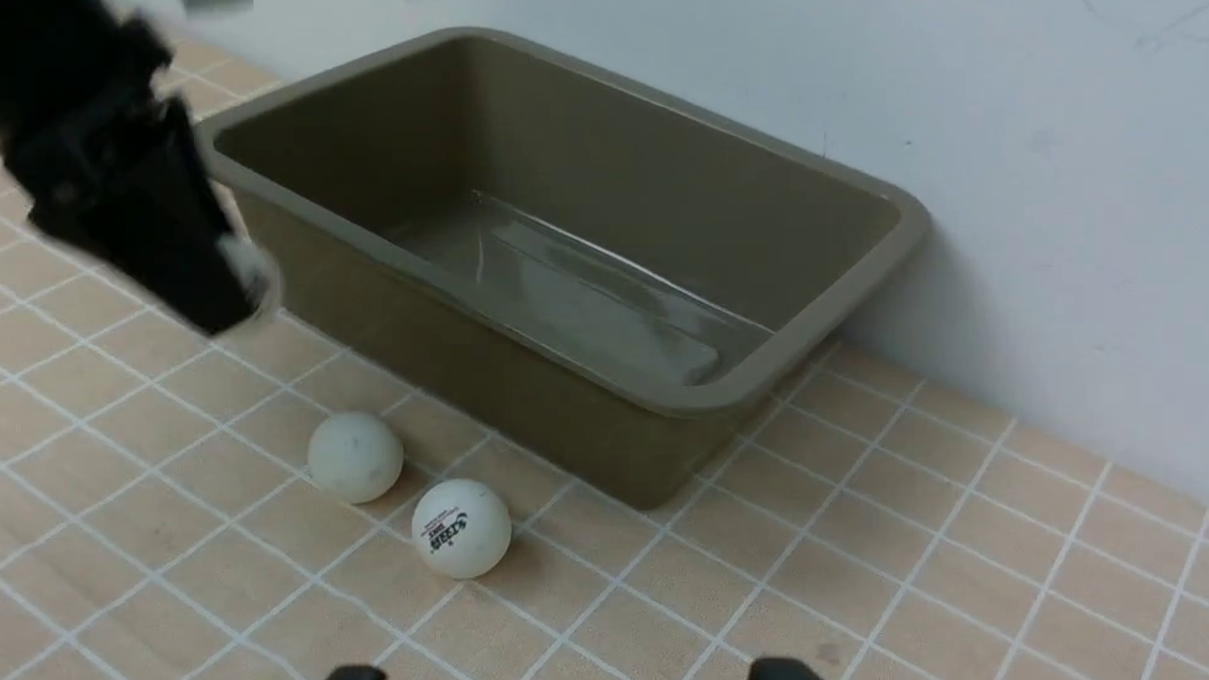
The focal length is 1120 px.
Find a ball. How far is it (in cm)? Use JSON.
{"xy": [458, 517], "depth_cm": 43.9}
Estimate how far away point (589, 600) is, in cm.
46.2
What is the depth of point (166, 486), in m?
0.492
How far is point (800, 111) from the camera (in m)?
0.574
